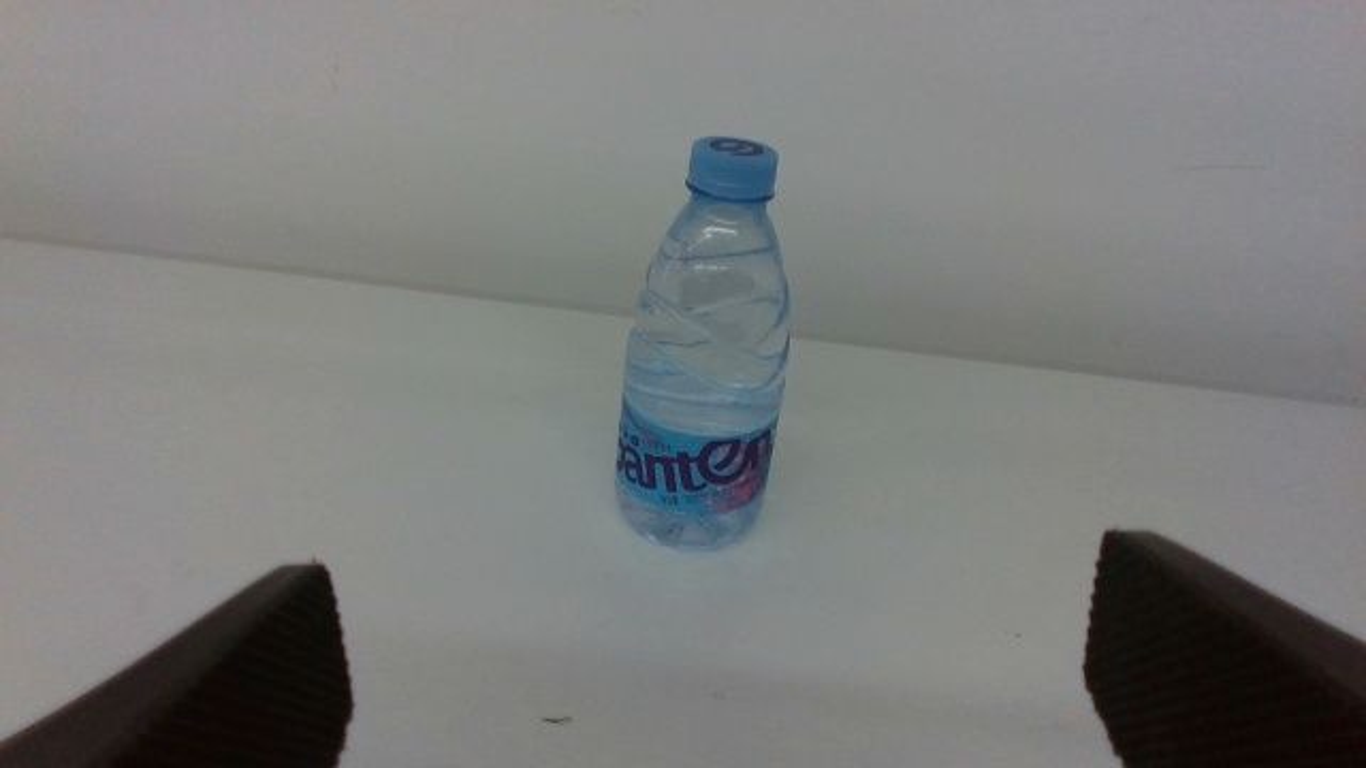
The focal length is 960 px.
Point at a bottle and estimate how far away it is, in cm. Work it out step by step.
Position in the image: (709, 333)
Edges: (684, 549), (732, 138)
Size in the image = sqrt((732 - 684)^2 + (549 - 138)^2) = 414 px
Physical size: about 15.9 cm
Distance = focal length * physical size / size in the image = 960 * 15.9 / 414 = 36.9 cm
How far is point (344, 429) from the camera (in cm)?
45.3
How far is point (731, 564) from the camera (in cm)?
40.7
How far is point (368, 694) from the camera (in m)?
0.321
